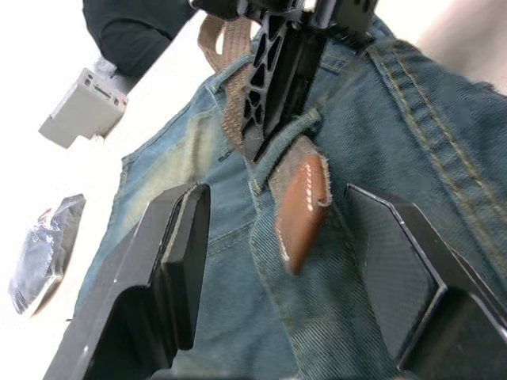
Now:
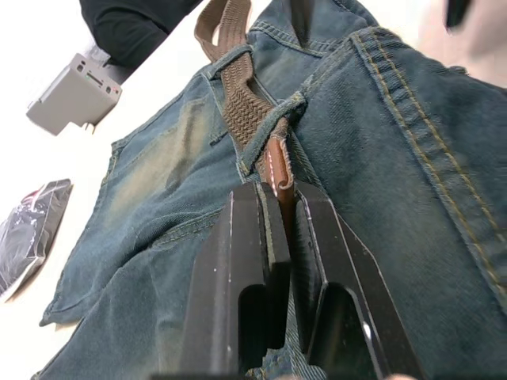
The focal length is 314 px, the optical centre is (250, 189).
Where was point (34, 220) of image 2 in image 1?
[51, 238]
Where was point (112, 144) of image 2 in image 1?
[122, 159]
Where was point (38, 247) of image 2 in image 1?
[56, 265]
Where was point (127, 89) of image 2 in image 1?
[134, 99]
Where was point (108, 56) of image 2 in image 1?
[114, 67]
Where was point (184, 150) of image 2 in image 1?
[193, 165]
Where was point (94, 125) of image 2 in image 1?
[104, 137]
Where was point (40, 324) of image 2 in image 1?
hidden
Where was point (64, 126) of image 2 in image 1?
[74, 139]
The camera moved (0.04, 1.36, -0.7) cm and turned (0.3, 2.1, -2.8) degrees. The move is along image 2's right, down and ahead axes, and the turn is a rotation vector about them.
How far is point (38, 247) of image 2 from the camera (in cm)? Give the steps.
Match in image 1: (56, 265)
Lens distortion: small
Corrected for the turn = (56, 265) rotated by (-0.3, -2.1, 2.8) degrees = (36, 258)
Shift in y = 258 - 247 = 11 px
Pixels from centre = 258 - 189 = 69 px
Depth = (focal length * move down - pixels from centre * move ahead) / shift = (314 * 1.36 - 69 * (-0.7)) / 11 = (427.04 - (-48.3)) / 11 = 475.34 / 11 = 43.2 cm
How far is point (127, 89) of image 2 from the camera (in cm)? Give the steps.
Match in image 1: (134, 99)
Lens distortion: small
Corrected for the turn = (134, 99) rotated by (-0.3, -2.1, 2.8) degrees = (126, 94)
Shift in y = 94 - 89 = 5 px, too small to triangulate
Estimated depth: about 69.8 cm
